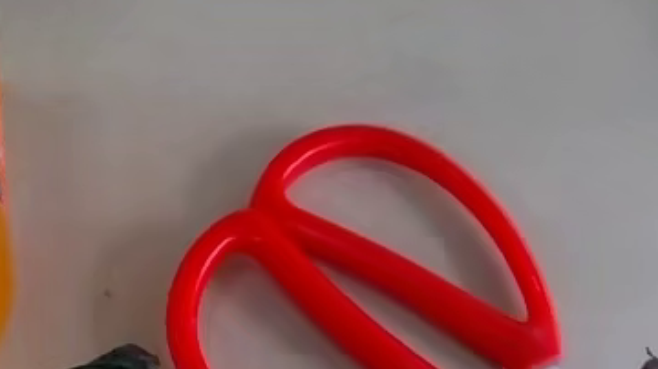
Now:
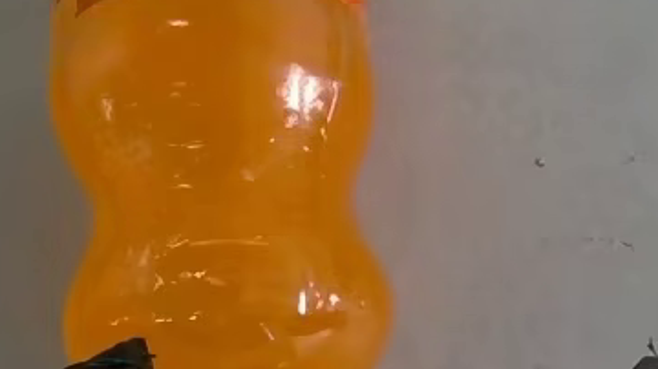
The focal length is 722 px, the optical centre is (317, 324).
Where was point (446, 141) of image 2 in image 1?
[40, 288]
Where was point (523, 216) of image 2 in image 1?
hidden
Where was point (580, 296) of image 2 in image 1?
out of view
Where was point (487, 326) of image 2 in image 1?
out of view
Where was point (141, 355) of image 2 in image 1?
on the gripper
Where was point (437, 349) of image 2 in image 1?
out of view
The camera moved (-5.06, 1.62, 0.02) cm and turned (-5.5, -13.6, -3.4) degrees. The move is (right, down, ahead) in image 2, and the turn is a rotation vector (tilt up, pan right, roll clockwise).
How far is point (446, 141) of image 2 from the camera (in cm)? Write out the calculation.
Match in image 1: (40, 288)
Lens distortion: small
Corrected for the turn = (40, 288) rotated by (5.5, 13.6, 3.4) degrees = (226, 211)
Disparity in x = 226 - 446 = -220 px
Pixels from centre = 226 - 317 = -91 px
Depth = (focal length · move right - pixels from centre · move ahead) / disparity = (722 · (-5.06) - (-91) · 0.02) / (-220) = (-3653.32 - (-1.82)) / (-220) = -3651.5 / (-220) = 16.6 cm
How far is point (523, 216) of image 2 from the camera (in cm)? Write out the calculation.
Match in image 1: hidden, so can't triangulate
Depth by eye ≈ 15.8 cm
